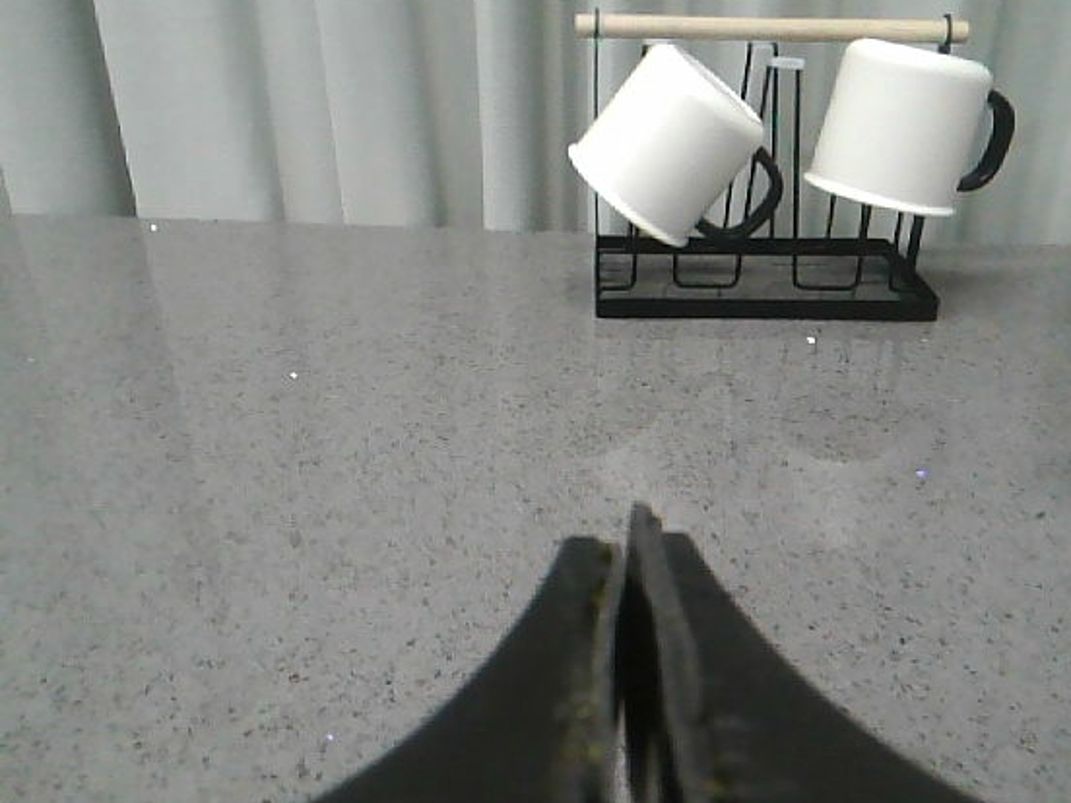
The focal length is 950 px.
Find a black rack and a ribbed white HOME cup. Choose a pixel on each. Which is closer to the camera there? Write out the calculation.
Black rack: at (839, 274), depth ≈ 69.7 cm
Ribbed white HOME cup: at (674, 134), depth ≈ 54.3 cm
Depths: 54.3 < 69.7
Answer: ribbed white HOME cup
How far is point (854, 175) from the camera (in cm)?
56.1
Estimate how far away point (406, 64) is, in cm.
74.7
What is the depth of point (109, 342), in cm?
58.7
